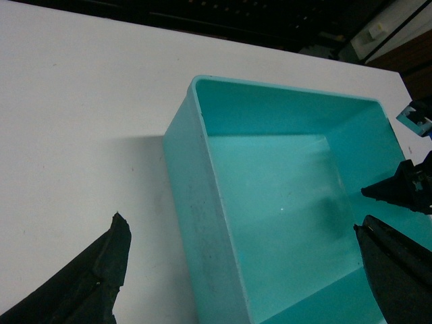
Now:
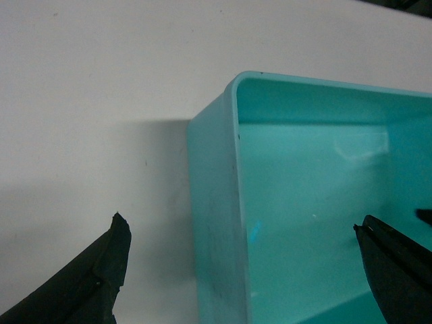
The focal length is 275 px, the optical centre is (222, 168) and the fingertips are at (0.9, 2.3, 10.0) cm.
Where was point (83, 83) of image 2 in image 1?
[76, 110]
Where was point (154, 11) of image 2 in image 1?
[128, 60]
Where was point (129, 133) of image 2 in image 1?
[115, 147]
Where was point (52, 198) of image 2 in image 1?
[55, 199]
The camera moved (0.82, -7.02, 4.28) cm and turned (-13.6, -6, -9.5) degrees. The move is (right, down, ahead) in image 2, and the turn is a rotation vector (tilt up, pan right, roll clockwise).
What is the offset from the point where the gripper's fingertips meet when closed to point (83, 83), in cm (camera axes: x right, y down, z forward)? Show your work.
Match in image 1: (76, 110)
Lens distortion: small
Without the rotation = (76, 110) rotated by (13.6, 6, 9.5) degrees = (117, 19)
Shift in y = 19 - 83 = -64 px
Pixels from centre = 19 - 168 = -149 px
Depth = (focal length × move down - pixels from centre × move ahead) / shift = (275 × (-7.02) - (-149) × 4.28) / (-64) = (-1930.5 - (-637.72)) / (-64) = -1292.78 / (-64) = 20.2 cm
Right of the camera = (x - centre x) × depth / focal length = (83 - 222) × 20.2 / 275 = -10.2 cm
Down from the camera = (y - centre y) × depth / focal length = (83 - 168) × 20.2 / 275 = -6.2 cm
From the fingertips = (right, down, depth) - fingertips = (-10.2, -6.2, 20.2) - (0.9, 2.3, 10.0) = (-11.1, -8.5, 10.2) cm
Would the fingertips close on that exact spot? no
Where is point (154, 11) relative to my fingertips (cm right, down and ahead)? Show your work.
Match in image 1: (128, 60)
Lens distortion: small
Without the rotation = (128, 60) rotated by (13.6, 6, 9.5) degrees = (175, -34)
Shift in y = -34 - 11 = -45 px
Pixels from centre = -34 - 168 = -202 px
Depth = (focal length × move down - pixels from centre × move ahead) / shift = (275 × (-7.02) - (-202) × 4.28) / (-45) = (-1930.5 - (-864.56)) / (-45) = -1065.94 / (-45) = 23.7 cm
Right of the camera = (x - centre x) × depth / focal length = (154 - 222) × 23.7 / 275 = -5.9 cm
Down from the camera = (y - centre y) × depth / focal length = (11 - 168) × 23.7 / 275 = -13.5 cm
From the fingertips = (right, down, depth) - fingertips = (-5.9, -13.5, 23.7) - (0.9, 2.3, 10.0) = (-6.8, -15.8, 13.7) cm
Would the fingertips close on that exact spot? no
